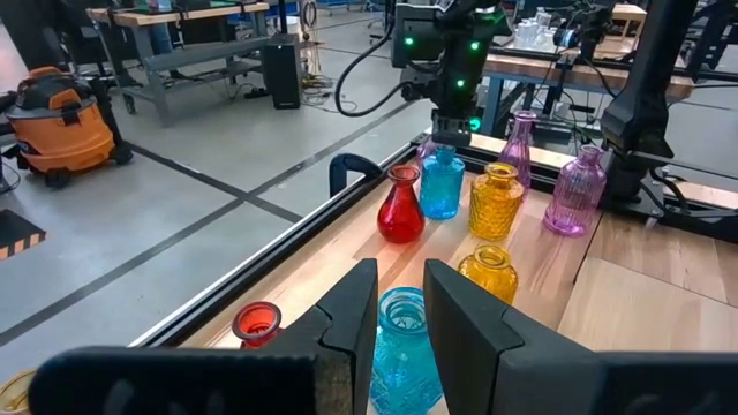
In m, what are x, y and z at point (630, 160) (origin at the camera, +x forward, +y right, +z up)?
(0.555, 0.389, 0.075)

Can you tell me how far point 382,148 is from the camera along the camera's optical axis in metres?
2.843

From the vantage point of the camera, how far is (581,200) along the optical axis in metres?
0.528

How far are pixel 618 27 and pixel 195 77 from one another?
3.283 meters

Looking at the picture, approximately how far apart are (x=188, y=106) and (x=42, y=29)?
49.23 inches

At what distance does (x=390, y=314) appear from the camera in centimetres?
27.5

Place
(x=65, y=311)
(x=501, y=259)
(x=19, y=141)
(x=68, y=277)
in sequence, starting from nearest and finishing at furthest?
(x=501, y=259)
(x=65, y=311)
(x=68, y=277)
(x=19, y=141)

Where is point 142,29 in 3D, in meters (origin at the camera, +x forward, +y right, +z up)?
(2.979, -1.847, 1.462)

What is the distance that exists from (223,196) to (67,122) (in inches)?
40.78

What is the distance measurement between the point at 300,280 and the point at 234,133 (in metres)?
2.841

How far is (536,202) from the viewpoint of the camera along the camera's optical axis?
24.95 inches

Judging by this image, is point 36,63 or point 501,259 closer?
point 501,259

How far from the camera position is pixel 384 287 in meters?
0.464

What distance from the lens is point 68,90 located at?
7.350ft

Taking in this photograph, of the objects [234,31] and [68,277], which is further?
[234,31]

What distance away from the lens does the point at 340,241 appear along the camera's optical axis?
537mm

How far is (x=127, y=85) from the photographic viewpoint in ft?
10.713

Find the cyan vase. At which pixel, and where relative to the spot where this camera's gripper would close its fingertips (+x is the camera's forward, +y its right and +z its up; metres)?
(403,345), offset (0.158, 0.013, -0.078)
